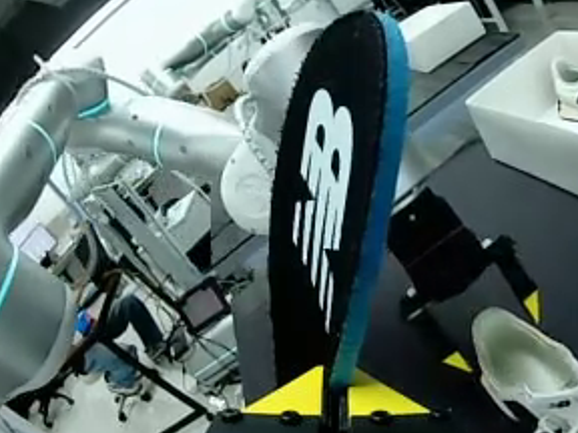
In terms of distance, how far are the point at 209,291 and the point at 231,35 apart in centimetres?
117.9

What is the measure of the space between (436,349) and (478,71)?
1089 mm

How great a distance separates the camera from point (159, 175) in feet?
14.262

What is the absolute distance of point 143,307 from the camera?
8.977 ft

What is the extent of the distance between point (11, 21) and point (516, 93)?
16.906ft

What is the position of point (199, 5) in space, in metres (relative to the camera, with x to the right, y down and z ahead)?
(-1.007, -2.249, 4.053)

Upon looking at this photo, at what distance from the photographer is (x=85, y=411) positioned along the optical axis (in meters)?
2.990

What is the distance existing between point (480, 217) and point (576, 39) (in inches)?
17.05

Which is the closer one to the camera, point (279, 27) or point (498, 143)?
point (498, 143)

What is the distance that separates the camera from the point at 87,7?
385.1 centimetres

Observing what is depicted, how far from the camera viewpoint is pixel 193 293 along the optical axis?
6.627ft

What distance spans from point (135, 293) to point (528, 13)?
428.9 centimetres

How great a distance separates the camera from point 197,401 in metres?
1.945

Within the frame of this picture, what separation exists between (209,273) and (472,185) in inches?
59.35

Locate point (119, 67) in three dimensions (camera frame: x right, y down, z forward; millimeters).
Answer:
(-1892, -1614, 4163)

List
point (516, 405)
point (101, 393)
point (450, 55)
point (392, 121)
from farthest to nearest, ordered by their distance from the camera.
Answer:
point (101, 393), point (450, 55), point (516, 405), point (392, 121)

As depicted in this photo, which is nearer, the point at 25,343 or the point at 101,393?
the point at 25,343

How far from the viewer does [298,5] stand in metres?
3.563

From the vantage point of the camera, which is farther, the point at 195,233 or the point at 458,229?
the point at 195,233

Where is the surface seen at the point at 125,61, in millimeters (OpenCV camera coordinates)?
(-1821, -1674, 4150)

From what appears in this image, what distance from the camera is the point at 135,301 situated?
2697mm

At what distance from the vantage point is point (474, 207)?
2.366 feet

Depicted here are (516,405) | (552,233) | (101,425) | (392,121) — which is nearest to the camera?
(392,121)
